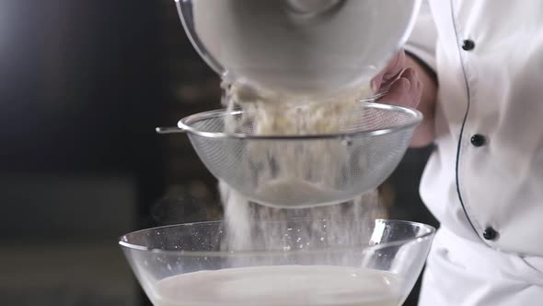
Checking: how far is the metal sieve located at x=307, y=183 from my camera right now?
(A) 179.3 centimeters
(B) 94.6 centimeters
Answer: B
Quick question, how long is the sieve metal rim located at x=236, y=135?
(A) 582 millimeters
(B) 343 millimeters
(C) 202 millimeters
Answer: C
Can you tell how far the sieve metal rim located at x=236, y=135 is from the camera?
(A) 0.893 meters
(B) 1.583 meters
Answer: A
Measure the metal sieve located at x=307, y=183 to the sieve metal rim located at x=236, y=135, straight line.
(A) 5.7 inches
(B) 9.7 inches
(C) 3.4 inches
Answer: C
